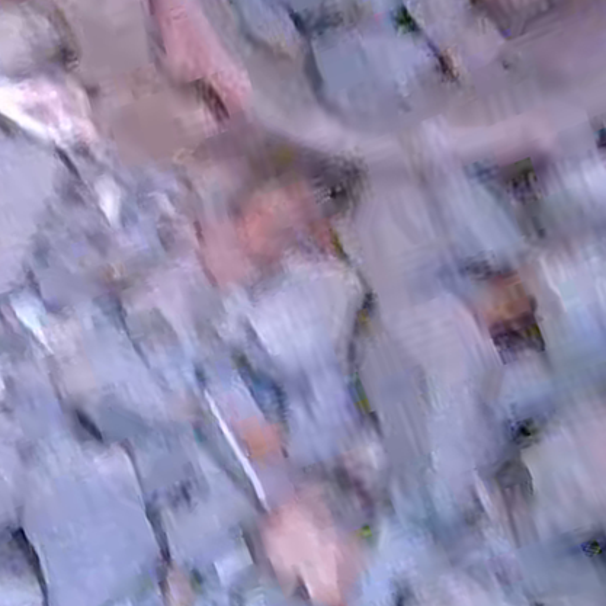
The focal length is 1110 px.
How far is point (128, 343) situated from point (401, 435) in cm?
12.3

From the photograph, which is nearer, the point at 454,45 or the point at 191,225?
the point at 454,45

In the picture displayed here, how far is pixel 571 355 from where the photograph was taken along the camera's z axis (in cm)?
43.8

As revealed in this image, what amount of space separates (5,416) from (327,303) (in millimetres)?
150

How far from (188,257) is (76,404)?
0.08 meters

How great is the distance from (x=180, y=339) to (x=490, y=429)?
0.436 feet

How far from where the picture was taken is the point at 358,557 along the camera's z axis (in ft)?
1.49

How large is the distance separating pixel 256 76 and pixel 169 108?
8.1 cm

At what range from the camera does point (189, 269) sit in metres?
0.49

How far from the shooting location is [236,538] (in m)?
0.47

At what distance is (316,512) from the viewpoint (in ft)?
1.51

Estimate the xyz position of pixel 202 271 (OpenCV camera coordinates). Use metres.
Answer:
(-0.044, -0.014, 0.488)

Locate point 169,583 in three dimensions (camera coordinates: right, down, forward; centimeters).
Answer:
(-5.7, 12.0, 46.8)

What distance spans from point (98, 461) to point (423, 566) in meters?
0.14

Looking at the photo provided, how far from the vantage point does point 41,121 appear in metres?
0.52

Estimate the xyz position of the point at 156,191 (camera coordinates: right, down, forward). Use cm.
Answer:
(-6.8, -5.2, 51.0)

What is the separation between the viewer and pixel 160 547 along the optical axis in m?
0.47

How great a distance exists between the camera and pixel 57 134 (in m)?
0.52

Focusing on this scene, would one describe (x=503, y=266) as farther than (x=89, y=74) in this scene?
No

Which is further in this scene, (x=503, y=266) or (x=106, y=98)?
(x=106, y=98)

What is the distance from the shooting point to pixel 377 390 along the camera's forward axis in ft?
1.49
